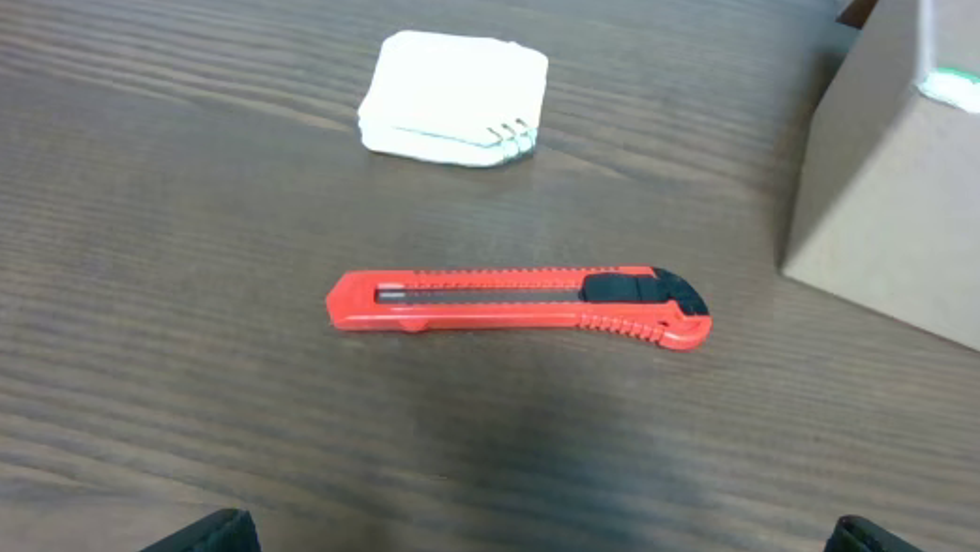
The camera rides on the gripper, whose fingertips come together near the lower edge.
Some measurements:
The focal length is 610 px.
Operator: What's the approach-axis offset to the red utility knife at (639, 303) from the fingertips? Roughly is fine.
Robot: 15 cm.
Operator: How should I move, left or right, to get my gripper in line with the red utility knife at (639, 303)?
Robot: Right.
